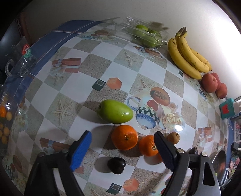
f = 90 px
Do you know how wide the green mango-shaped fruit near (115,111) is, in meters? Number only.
0.035
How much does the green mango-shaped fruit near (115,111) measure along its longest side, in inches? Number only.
2.1
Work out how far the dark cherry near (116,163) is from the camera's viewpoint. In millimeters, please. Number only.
119
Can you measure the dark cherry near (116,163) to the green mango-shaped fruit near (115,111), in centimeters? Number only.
7.9
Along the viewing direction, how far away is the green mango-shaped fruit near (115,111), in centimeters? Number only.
13.2
